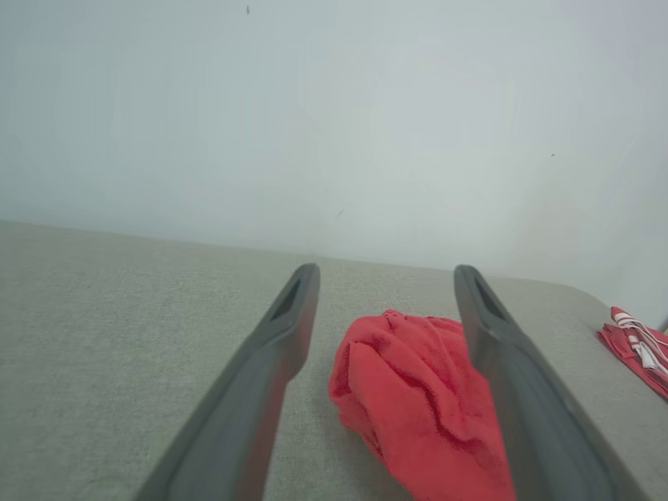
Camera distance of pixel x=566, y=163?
25.2 inches
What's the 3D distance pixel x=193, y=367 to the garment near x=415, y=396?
5.9 inches
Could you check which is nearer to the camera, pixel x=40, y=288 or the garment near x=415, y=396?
the garment near x=415, y=396
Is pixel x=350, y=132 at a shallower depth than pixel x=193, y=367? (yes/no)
no
